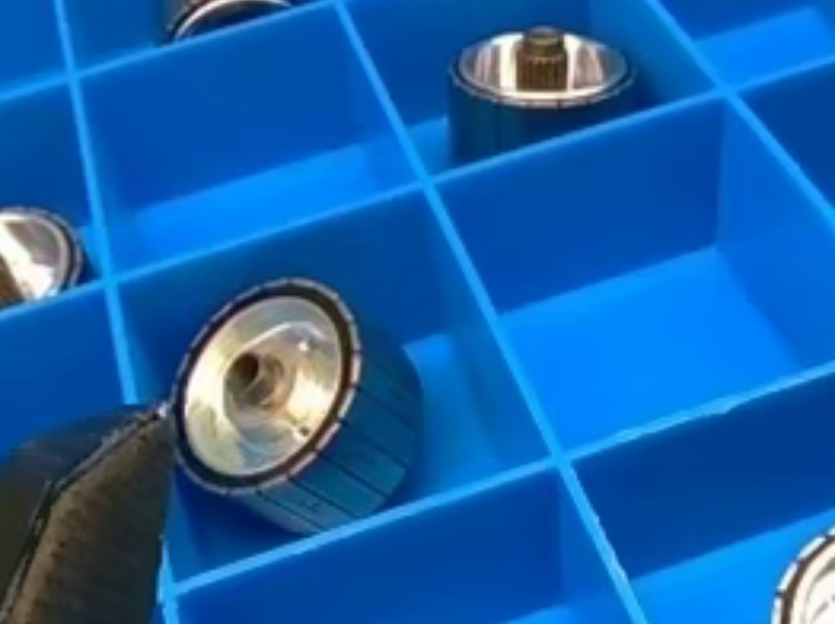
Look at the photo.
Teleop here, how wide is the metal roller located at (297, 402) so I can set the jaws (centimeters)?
about 3.9 centimeters

